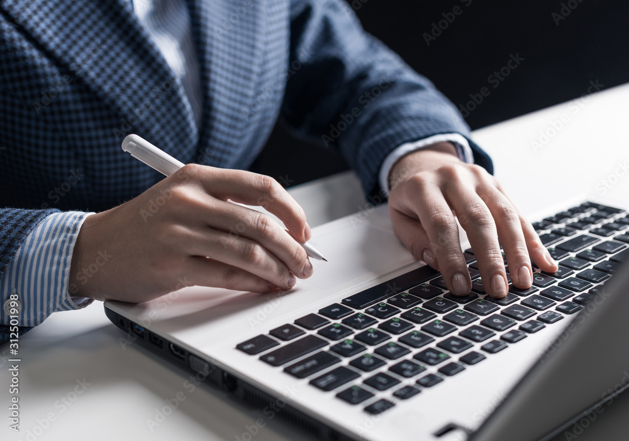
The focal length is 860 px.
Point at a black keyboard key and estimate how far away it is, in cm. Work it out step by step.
Location: (389, 288)
Edge pixels: (345, 304), (436, 270)
Size in the image = √((436 - 345)² + (304 - 270)²) = 97 px
Physical size ≈ 5.8 cm
Depth = focal length · physical size / size in the image = 860 · 5.8 / 97 = 51.4 cm
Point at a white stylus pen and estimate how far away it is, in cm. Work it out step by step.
Location: (173, 166)
Edge pixels: (124, 140), (326, 261)
Size in the image = √((326 - 124)² + (261 - 140)²) = 235 px
Physical size ≈ 14.5 cm
Depth = focal length · physical size / size in the image = 860 · 14.5 / 235 = 53.1 cm
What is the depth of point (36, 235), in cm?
51.0
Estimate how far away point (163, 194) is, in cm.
49.5
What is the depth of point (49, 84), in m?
0.612
